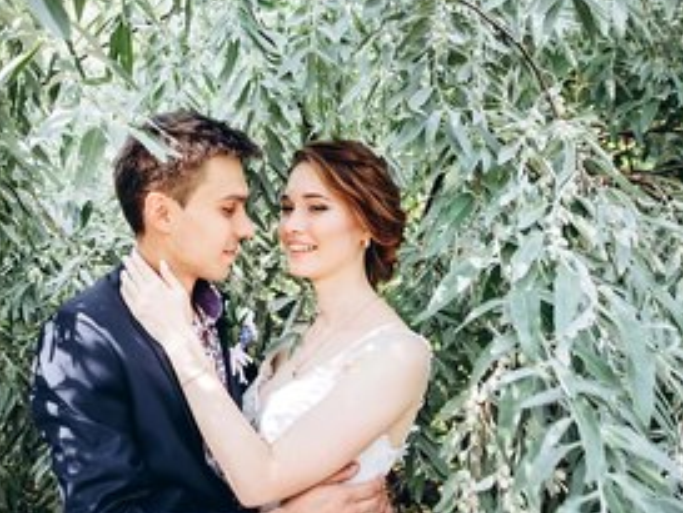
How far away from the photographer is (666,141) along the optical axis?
2642 mm

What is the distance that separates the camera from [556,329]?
1.31 m

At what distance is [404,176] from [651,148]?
1.98 feet

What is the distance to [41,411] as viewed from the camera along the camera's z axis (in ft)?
6.27

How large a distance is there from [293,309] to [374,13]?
81 cm

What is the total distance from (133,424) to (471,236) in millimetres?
665

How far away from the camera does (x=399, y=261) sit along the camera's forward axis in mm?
2459

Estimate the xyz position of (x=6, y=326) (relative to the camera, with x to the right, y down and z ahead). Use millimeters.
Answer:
(-807, 169, 2603)

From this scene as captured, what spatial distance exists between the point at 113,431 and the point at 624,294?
0.88 metres

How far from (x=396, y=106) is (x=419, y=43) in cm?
12

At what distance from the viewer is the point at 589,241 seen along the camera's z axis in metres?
1.48

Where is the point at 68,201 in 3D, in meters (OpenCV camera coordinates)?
(-0.67, -0.13, 2.64)

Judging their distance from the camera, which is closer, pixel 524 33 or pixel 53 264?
pixel 524 33

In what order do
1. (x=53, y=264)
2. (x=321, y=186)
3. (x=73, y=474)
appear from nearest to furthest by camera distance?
(x=73, y=474) < (x=321, y=186) < (x=53, y=264)

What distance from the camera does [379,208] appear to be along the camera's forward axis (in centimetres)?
229

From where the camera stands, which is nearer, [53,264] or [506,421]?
[506,421]

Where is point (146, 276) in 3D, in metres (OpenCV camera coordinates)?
(-0.36, 0.04, 2.02)

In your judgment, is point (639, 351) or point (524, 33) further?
point (524, 33)

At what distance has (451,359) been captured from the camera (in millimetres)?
2319

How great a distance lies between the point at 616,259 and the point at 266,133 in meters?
1.12

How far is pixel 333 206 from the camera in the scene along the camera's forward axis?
2254mm

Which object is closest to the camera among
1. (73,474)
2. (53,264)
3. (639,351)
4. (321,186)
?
(639,351)

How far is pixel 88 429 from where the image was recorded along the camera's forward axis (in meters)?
1.84
